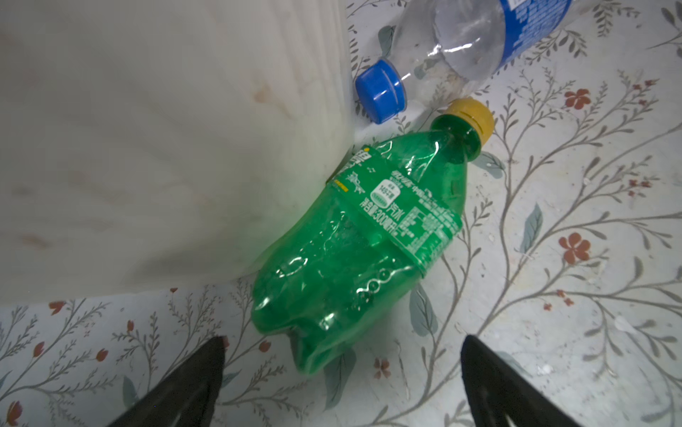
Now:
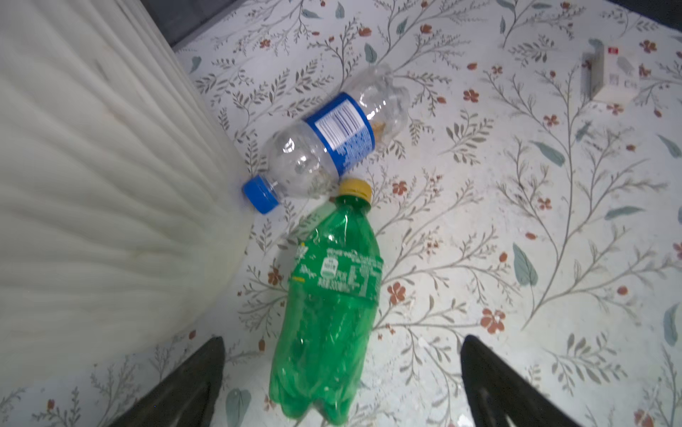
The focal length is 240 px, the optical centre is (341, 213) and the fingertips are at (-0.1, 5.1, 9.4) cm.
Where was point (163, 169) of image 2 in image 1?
out of view
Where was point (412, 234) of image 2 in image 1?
[601, 166]
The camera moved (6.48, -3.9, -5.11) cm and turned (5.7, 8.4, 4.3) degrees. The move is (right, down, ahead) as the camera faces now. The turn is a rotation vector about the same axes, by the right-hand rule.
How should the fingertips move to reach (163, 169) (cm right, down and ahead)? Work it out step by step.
Same point in image 1: out of view, so can't triangulate
Depth by eye ≈ 11.9 cm
Right of the camera = (x - centre x) · depth / focal length = (163 - 341) · 11.9 / 240 = -8.8 cm
Down from the camera = (y - centre y) · depth / focal length = (169 - 213) · 11.9 / 240 = -2.2 cm
From the fingertips = (right, down, depth) - fingertips = (-8.8, -2.2, 11.9) - (-0.1, 5.1, 9.4) = (-8.7, -7.3, 2.5) cm
Between the fingers? no
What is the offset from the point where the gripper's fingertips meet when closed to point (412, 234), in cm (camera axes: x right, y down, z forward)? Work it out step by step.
Same point in image 1: (601, 166)
Lens distortion: small
Corrected for the turn = (601, 166) rotated by (-5.7, -8.4, -4.3) degrees = (529, 179)
Disparity in x = 529 - 412 = 117 px
Pixels from centre = 529 - 341 = 188 px
Depth = (focal length · move right - pixels from centre · move ahead) / disparity = (240 · 6.48 - 188 · (-5.11)) / 117 = (1555.2 - (-960.68)) / 117 = 2515.88 / 117 = 21.5 cm
Right of the camera ≈ 6.4 cm
Down from the camera ≈ 1.7 cm
From the fingertips = (right, down, depth) - fingertips = (6.4, 1.7, 21.5) - (-0.1, 5.1, 9.4) = (6.5, -3.4, 12.1) cm
Between the fingers? no
